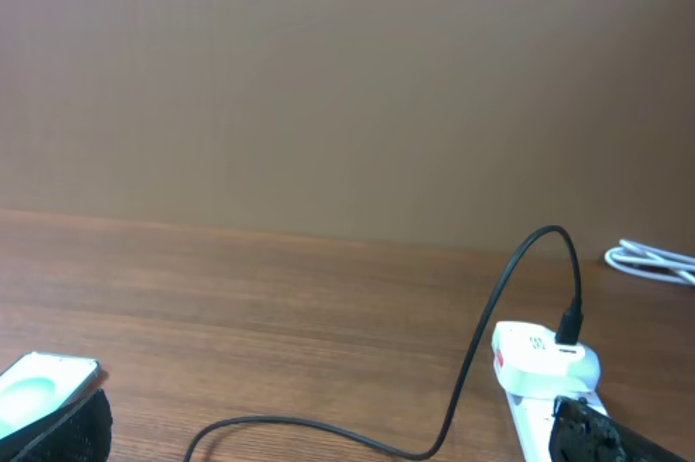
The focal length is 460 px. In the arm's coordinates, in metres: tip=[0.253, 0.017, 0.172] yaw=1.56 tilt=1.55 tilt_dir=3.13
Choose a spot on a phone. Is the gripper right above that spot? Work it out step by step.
Phone: pixel (44, 381)
Going straight down, the gripper lands: below the image
Gap right in the image ≈ -0.214 m
Gap up in the image ≈ 0.202 m
Image right, in the arm's axes = (cos(yaw), sin(yaw)) = (cos(1.56), sin(1.56)) = (0.011, 1.000)
Image up, in the arm's axes = (-sin(yaw), cos(yaw)) = (-1.000, 0.011)
Move = gap right * image right + gap up * image up = -0.214 * (0.011, 1.000) + 0.202 * (-1.000, 0.011) = (-0.204, -0.212) m
Goal = tip + move = (0.253, 0.017) + (-0.204, -0.212) = (0.049, -0.195) m
Length of the move = sqrt((-0.204)^2 + (-0.212)^2) = 0.294 m
Lined up (within 0.02 m)? 0.294 >= 0.02, so no
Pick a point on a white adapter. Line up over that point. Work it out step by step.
White adapter: pixel (544, 371)
Going straight down, the gripper lands: below the image
Gap right in the image ≈ 0.160 m
Gap up in the image ≈ 0.190 m
Image right, in the arm's axes = (cos(yaw), sin(yaw)) = (cos(1.56), sin(1.56)) = (0.011, 1.000)
Image up, in the arm's axes = (-sin(yaw), cos(yaw)) = (-1.000, 0.011)
Move = gap right * image right + gap up * image up = 0.160 * (0.011, 1.000) + 0.190 * (-1.000, 0.011) = (-0.188, 0.162) m
Goal = tip + move = (0.253, 0.017) + (-0.188, 0.162) = (0.065, 0.179) m
Length of the move = sqrt((-0.188)^2 + 0.162^2) = 0.248 m
Lined up before the move (within 0.02 m)? 0.248 >= 0.02, so no
